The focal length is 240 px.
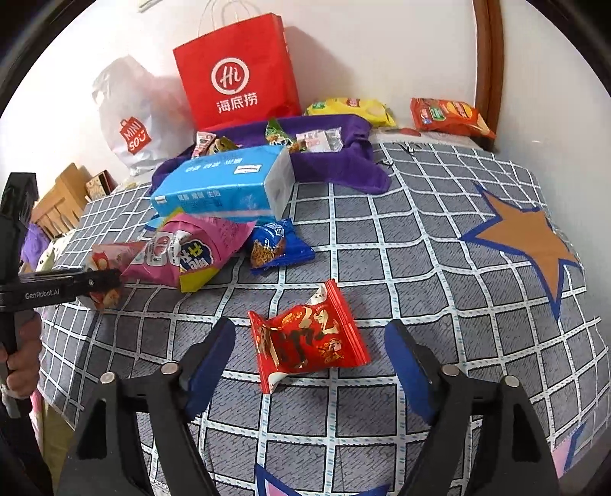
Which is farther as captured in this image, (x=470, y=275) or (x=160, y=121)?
(x=160, y=121)

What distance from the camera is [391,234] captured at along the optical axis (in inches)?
8.04

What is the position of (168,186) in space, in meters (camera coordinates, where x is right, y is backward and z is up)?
(-0.163, -0.227, 0.085)

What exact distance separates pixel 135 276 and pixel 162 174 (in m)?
0.232

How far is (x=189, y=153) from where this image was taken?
0.392 metres

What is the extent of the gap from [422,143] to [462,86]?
0.306 metres

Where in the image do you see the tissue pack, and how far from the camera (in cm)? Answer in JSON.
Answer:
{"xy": [225, 183], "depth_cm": 20.3}

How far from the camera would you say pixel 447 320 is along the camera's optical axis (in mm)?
133

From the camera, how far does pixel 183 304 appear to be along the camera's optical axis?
6.82 inches

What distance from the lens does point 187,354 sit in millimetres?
75

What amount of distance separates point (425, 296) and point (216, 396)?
162 mm

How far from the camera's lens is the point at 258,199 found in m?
0.207

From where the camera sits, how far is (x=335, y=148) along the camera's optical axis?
0.976ft

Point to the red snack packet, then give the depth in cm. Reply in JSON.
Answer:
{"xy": [306, 340], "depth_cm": 13.7}

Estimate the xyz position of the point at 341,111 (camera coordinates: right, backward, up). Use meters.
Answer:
(0.063, -0.396, 0.293)

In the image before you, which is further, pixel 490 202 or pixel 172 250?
pixel 490 202

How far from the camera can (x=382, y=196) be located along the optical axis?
243 millimetres

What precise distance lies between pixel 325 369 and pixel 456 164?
328 millimetres

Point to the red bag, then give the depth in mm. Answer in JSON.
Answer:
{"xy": [236, 72], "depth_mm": 337}

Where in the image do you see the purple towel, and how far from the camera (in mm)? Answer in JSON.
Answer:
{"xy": [336, 163], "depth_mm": 255}

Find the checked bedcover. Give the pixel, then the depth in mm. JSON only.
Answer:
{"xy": [419, 244], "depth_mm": 189}

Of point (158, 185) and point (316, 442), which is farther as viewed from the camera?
point (158, 185)
